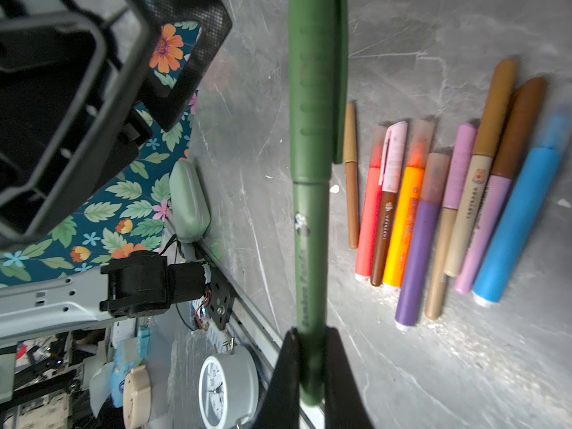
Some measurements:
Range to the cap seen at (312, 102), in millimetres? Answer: Close to 68 millimetres.
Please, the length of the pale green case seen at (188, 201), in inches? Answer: I'd put the pale green case seen at (188, 201) at 7 inches.
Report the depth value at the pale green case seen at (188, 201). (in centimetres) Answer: The pale green case seen at (188, 201) sits about 49 centimetres away.
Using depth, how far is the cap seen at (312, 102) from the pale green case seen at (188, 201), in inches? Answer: Estimated: 19 inches.
